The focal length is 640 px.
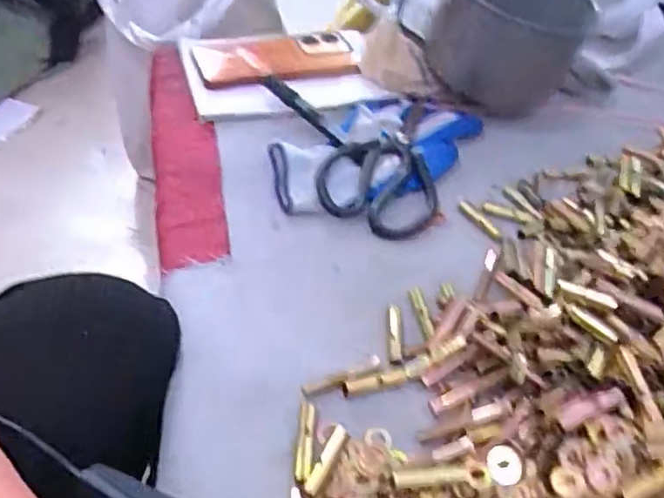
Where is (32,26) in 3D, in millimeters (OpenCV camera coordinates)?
(-564, -419, 1208)

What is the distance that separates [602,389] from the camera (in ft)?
1.227

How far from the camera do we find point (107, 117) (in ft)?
3.696

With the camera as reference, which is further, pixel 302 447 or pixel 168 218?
pixel 168 218

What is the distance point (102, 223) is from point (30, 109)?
0.238 meters

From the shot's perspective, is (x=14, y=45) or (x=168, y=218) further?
(x=14, y=45)

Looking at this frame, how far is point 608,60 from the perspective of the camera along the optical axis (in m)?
0.647

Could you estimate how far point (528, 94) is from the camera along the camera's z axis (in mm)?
606

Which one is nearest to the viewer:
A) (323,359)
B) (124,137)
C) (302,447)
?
(302,447)

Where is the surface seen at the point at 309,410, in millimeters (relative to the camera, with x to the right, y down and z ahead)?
(-13, 94, 376)

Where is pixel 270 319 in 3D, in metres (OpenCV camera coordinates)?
(-0.041, 0.046, 0.425)

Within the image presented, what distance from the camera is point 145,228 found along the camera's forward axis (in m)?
1.130

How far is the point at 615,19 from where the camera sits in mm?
663

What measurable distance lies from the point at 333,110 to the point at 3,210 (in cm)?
82.6

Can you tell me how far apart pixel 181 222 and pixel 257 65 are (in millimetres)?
261

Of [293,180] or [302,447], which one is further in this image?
[293,180]

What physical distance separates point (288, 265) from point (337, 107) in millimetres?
205

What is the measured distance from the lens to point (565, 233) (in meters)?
0.490

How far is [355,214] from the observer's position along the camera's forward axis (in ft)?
1.639

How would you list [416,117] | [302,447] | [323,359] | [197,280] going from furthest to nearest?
[416,117] > [197,280] > [323,359] > [302,447]

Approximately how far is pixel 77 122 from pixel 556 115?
85.6 cm

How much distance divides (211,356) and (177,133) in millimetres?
247

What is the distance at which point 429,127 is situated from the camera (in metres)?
0.570
